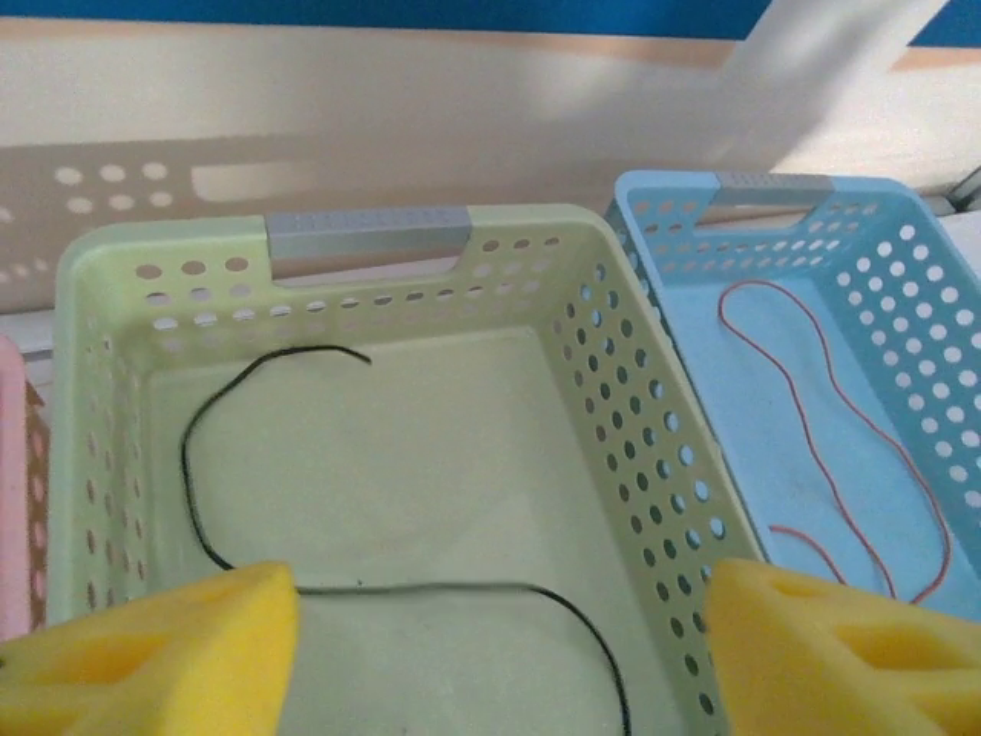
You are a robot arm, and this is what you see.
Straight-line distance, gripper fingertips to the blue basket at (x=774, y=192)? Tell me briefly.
The fingertips are 29.9 cm from the blue basket at (x=774, y=192).
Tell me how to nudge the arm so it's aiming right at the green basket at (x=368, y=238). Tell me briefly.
That's 5.0 cm left and 1.6 cm up.
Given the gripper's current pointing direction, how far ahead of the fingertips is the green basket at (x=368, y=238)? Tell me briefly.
16.2 cm from the fingertips.
